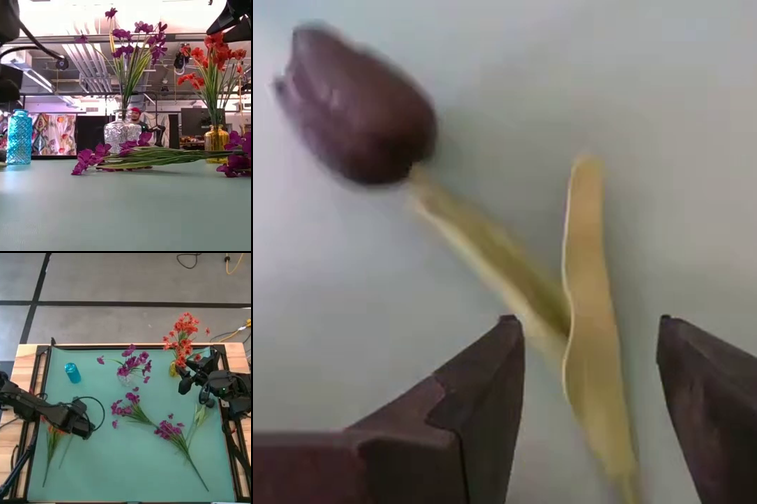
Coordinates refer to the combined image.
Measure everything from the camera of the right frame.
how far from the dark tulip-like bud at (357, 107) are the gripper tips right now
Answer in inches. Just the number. 3.5
